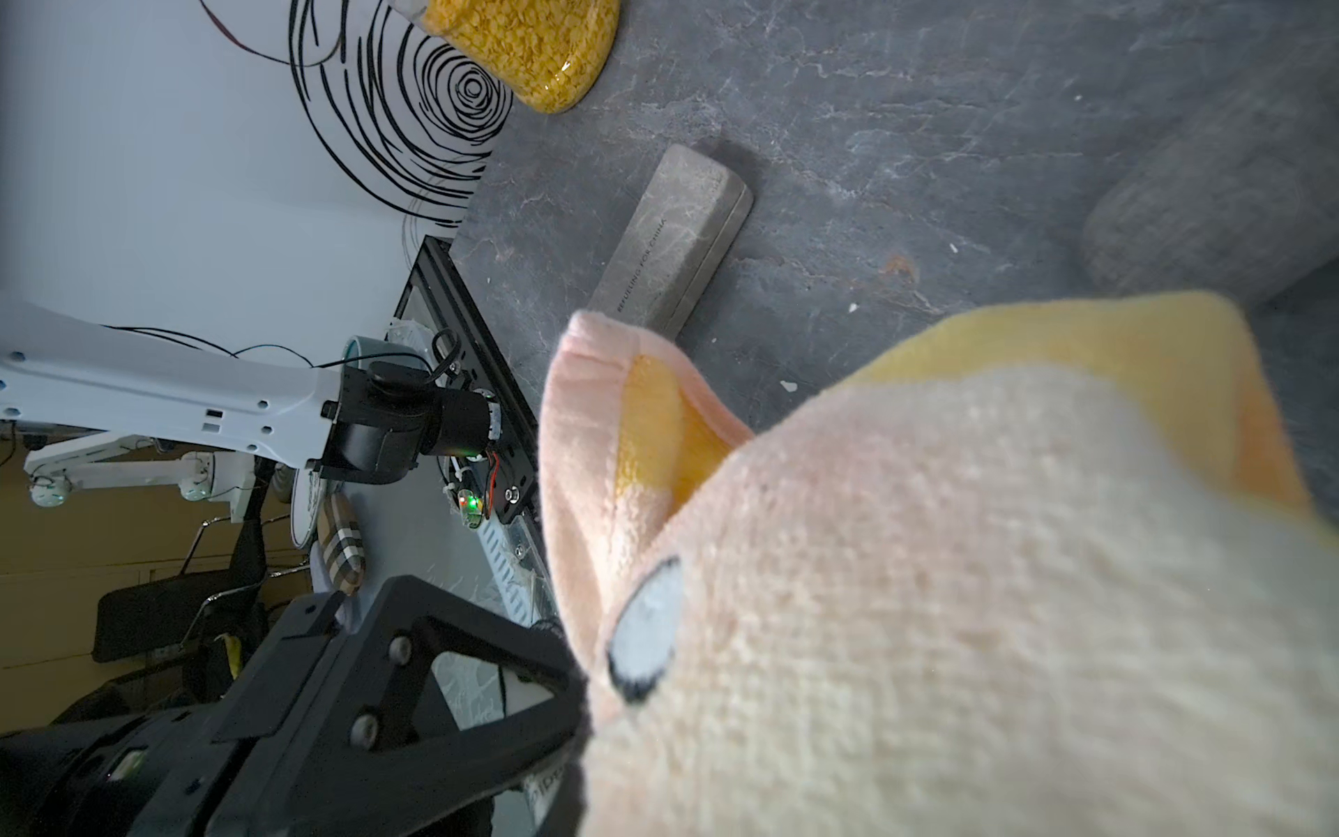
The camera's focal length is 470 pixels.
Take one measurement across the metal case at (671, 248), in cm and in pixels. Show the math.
Real span ~ 7.3 cm
Edges: (627, 225), (714, 272)
Apparent span = sqrt((714 - 627)**2 + (272 - 225)**2) = 99 px
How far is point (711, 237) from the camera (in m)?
0.308
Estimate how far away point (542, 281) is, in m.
0.466
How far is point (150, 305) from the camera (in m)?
0.536
